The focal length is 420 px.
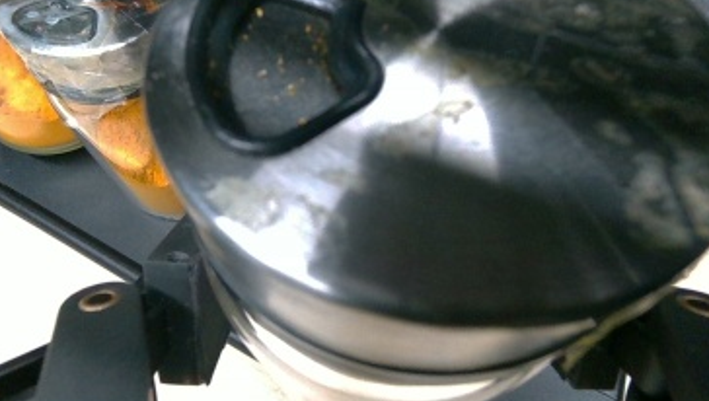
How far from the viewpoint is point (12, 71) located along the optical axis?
6.53 inches

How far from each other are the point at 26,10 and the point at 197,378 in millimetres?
121

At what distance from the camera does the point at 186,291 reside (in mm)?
74

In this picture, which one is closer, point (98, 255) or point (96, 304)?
point (96, 304)

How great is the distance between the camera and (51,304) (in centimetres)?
18.9

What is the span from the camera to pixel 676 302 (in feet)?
0.23

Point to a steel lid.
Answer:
(468, 150)

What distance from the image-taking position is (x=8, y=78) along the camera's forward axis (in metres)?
0.17

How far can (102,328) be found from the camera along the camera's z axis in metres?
0.06

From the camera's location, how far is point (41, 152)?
0.680 feet

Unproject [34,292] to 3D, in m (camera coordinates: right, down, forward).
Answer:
(-0.150, 0.043, 0.190)

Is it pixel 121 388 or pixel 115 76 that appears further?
pixel 115 76

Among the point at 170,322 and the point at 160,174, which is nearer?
the point at 170,322

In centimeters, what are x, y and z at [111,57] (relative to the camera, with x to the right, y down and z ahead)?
(-7.1, -4.2, 11.8)

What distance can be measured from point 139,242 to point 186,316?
0.479 feet

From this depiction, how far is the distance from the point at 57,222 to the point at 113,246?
0.109ft

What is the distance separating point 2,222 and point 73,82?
133 mm

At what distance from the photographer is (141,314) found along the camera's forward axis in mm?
65

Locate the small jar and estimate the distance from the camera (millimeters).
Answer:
[69,14], 119 millimeters
